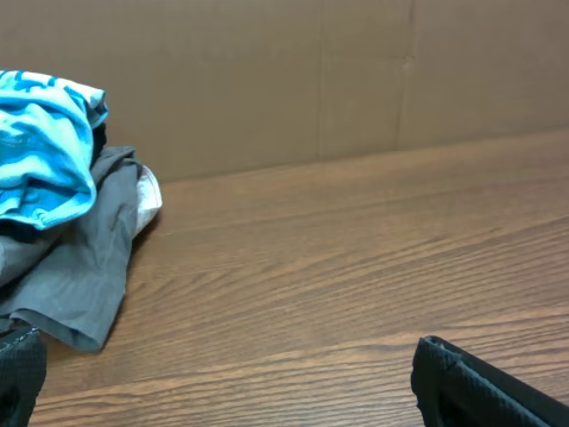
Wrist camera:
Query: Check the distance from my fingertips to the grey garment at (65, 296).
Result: 25.0 cm
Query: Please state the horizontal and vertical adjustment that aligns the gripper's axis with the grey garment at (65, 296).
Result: left: 13.2 cm and down: 12.1 cm
